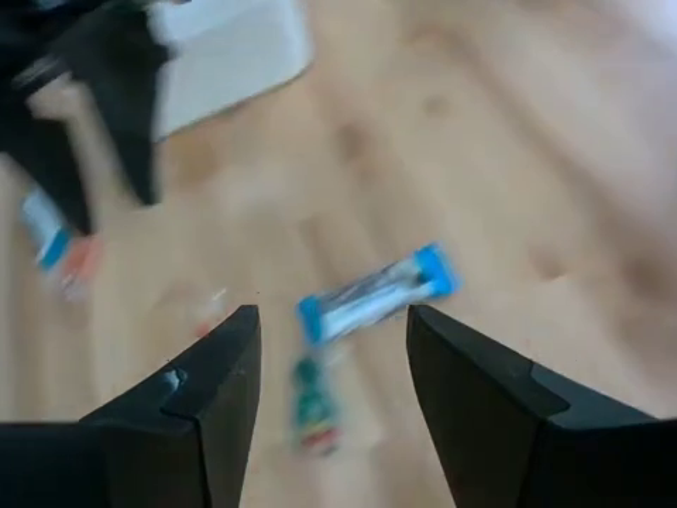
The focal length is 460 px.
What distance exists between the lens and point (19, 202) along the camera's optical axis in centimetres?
41.0

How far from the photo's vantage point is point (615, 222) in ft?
0.916

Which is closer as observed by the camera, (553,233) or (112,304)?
(553,233)

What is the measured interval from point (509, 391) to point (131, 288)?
1.070 ft

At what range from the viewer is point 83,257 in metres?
0.353

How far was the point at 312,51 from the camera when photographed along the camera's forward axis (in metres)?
0.399

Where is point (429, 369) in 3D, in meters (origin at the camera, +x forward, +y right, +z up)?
(0.095, 0.018, -0.023)

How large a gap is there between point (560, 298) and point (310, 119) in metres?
0.221

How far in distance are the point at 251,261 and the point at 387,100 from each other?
16.2 centimetres

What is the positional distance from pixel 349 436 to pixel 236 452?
19.8cm

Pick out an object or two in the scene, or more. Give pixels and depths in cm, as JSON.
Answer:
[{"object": "mid-table bar", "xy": [375, 298], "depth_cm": 28.1}]

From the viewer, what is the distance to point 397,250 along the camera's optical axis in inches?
11.93

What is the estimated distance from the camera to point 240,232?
13.28 inches

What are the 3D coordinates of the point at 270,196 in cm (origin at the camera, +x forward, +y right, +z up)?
(34.5, -5.2, 4.3)

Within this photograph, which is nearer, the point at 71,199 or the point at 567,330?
the point at 71,199

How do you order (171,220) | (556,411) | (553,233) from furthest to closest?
1. (171,220)
2. (553,233)
3. (556,411)

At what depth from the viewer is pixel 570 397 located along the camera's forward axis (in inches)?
2.69

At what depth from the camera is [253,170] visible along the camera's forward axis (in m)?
0.359
